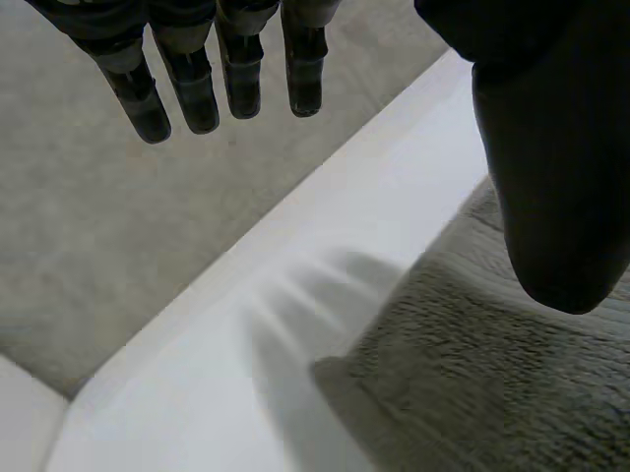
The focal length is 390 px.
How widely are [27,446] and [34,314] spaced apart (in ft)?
0.49

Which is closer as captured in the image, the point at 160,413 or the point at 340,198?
the point at 160,413

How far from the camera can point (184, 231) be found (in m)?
0.49

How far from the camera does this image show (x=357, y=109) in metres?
0.55

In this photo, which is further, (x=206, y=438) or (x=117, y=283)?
(x=117, y=283)

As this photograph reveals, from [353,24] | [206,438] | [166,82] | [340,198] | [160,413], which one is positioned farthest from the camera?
[353,24]

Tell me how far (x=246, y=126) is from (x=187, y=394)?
0.35 metres

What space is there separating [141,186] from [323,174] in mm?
221

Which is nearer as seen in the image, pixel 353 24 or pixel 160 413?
pixel 160 413

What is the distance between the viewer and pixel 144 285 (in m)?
0.48

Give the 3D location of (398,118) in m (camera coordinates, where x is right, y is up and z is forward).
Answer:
(0.102, 0.151, 0.480)

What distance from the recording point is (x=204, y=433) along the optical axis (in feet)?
0.73

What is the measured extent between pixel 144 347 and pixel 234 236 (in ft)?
0.57

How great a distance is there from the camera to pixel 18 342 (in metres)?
0.43

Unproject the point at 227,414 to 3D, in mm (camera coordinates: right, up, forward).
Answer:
(-52, -103, 226)

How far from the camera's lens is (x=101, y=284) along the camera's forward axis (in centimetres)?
46.1

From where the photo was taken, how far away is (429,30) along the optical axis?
580 mm

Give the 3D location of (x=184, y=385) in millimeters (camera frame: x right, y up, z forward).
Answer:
(-92, -103, 269)

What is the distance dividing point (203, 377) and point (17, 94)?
1.215 feet

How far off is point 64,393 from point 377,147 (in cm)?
46.7

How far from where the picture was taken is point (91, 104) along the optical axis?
431 mm

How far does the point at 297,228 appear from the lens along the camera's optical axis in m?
0.39

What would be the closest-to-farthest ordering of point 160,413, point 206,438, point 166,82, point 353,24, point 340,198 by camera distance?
point 206,438 → point 160,413 → point 340,198 → point 166,82 → point 353,24
